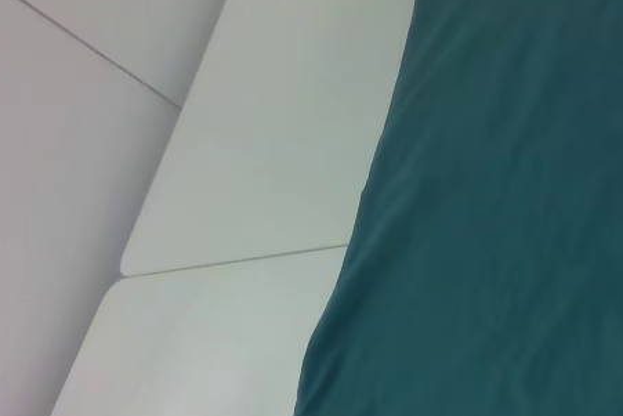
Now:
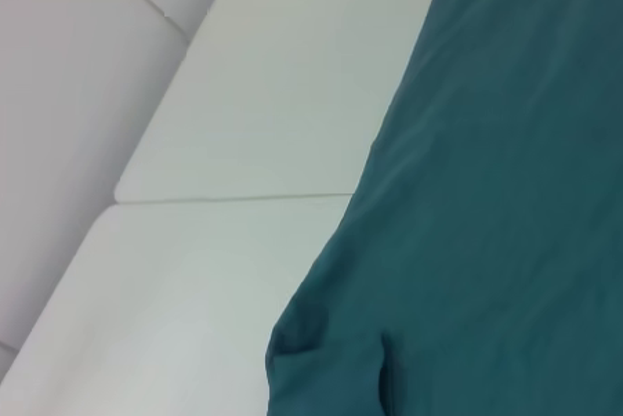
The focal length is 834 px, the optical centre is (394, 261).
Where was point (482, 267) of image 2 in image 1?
[478, 307]
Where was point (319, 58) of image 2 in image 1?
[303, 116]
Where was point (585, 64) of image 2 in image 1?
[555, 97]
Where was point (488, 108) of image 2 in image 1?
[468, 149]
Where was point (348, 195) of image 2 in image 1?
[342, 247]
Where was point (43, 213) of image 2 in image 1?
[53, 295]
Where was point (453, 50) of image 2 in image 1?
[429, 96]
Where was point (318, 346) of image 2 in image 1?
[327, 401]
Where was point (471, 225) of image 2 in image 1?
[463, 266]
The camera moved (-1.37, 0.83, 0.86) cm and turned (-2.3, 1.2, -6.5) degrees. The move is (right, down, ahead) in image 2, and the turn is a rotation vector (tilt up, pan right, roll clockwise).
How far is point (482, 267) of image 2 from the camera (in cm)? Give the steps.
In image 1: (478, 307)
Lens distortion: small
Without the rotation = (478, 307) rotated by (2.3, -1.2, 6.5) degrees = (456, 282)
Disparity in x = 456 − 482 = -26 px
Pixels from centre = 456 − 394 = 62 px
Depth = (focal length × move right − pixels from centre × move ahead) ÷ disparity = (834 × (-1.37) − 62 × 0.86) ÷ (-26) = (-1142.58 − 53.32) ÷ (-26) = -1195.9 ÷ (-26) = 46.0 cm
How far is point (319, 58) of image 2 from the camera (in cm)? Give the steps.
In image 1: (303, 116)
Lens distortion: small
Without the rotation = (303, 116) rotated by (2.3, -1.2, 6.5) degrees = (304, 70)
Disparity in x = 304 − 319 = -15 px
Pixels from centre = 304 − 394 = -90 px
Depth = (focal length × move right − pixels from centre × move ahead) ÷ disparity = (834 × (-1.37) − (-90) × 0.86) ÷ (-15) = (-1142.58 − (-77.4)) ÷ (-15) = -1065.18 ÷ (-15) = 71.0 cm
